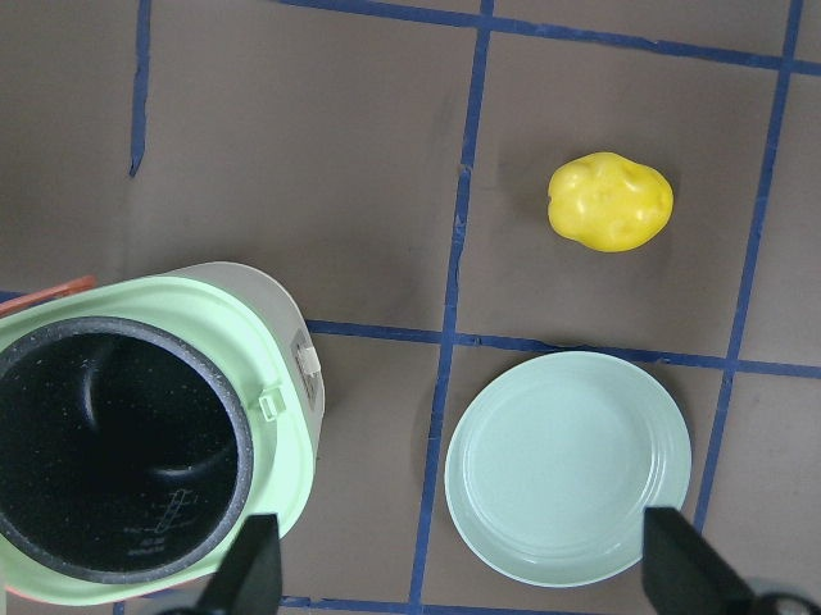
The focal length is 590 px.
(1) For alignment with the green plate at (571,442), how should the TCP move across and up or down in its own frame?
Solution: right by 11.7 cm, then down by 8.4 cm
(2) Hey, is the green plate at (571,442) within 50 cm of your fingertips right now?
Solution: yep
